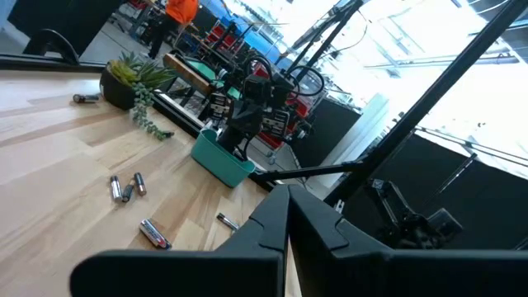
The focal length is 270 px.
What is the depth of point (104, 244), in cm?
28.8
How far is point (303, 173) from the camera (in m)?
0.787
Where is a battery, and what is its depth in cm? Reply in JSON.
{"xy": [147, 228], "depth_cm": 34.4}
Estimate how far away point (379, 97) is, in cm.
371.6
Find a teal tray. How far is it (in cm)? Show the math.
Location: (232, 170)
Edge pixels: (196, 138), (244, 178)
Size in the image = √((244 − 196)² + (178 − 138)²) = 62 px
Real size ≈ 14.3 cm
Depth = focal length × real size ÷ size in the image = 270 × 14.3 ÷ 62 = 62.3 cm
